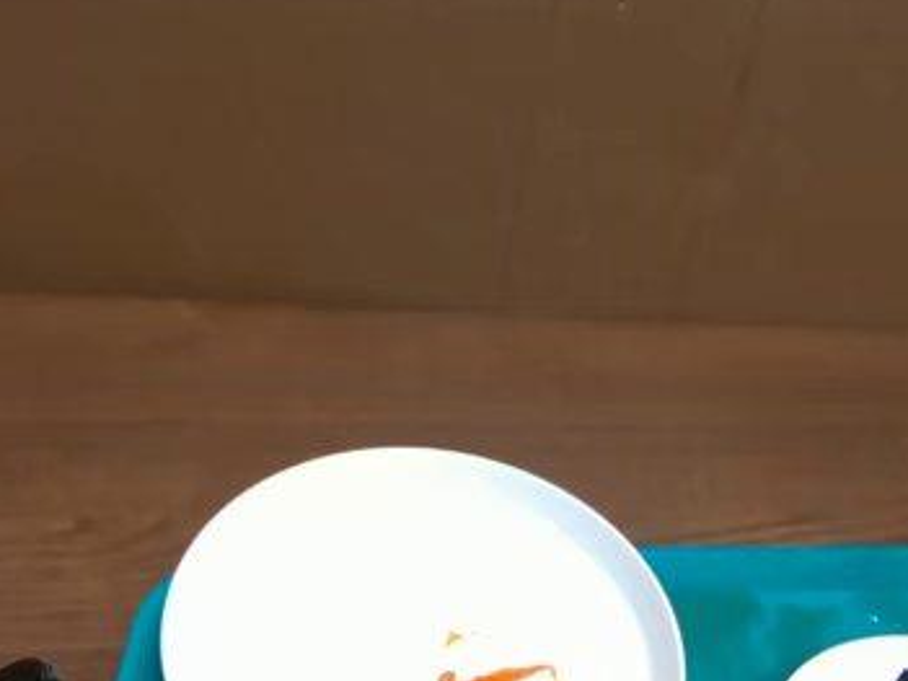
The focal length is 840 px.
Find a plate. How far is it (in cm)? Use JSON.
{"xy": [404, 565], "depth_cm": 35.2}
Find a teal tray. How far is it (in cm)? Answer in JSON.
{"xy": [772, 604], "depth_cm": 37.6}
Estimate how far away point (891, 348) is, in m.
0.670
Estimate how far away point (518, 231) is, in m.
0.603
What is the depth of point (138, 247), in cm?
56.8
